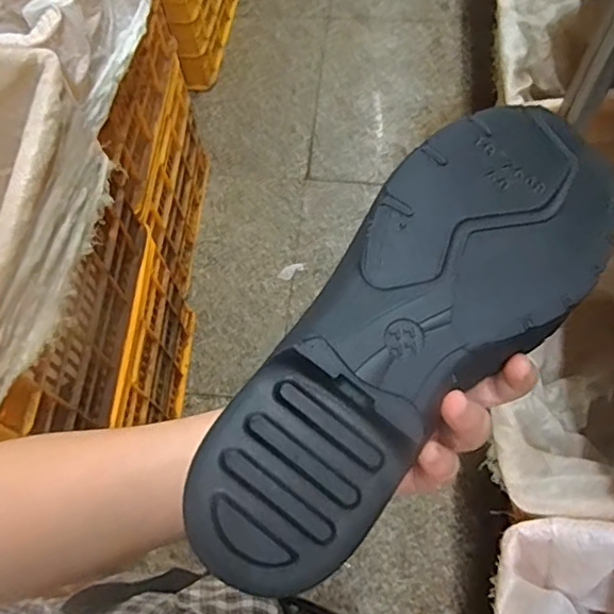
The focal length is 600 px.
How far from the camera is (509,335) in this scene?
0.863ft

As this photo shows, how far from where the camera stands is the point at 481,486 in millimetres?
1274

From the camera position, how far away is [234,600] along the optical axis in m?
0.42

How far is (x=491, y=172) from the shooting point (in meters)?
0.28

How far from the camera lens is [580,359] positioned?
1.18m

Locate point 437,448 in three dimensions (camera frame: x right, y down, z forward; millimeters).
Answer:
(57, 61, 262)

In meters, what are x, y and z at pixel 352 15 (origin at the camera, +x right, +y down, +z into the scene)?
(0.146, -0.933, 1.920)

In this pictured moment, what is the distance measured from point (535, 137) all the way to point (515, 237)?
0.06 meters

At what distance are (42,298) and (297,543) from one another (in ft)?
1.95

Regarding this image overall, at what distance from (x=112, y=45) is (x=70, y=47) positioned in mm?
118

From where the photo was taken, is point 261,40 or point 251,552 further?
point 261,40

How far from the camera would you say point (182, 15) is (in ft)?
5.09

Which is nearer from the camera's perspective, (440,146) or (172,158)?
(440,146)

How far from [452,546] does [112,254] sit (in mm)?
884

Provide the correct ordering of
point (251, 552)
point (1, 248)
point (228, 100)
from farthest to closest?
point (228, 100)
point (1, 248)
point (251, 552)

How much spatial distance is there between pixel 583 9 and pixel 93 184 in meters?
1.07

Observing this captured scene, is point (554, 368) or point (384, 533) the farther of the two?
point (384, 533)

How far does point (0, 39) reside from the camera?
75.8cm

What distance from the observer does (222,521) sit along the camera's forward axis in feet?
0.78

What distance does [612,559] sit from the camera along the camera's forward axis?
28.73 inches

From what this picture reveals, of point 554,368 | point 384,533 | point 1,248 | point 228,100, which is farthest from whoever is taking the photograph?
point 228,100

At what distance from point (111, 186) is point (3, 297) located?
336 millimetres

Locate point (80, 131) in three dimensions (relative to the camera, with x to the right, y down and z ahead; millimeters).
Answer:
(-310, -240, 822)
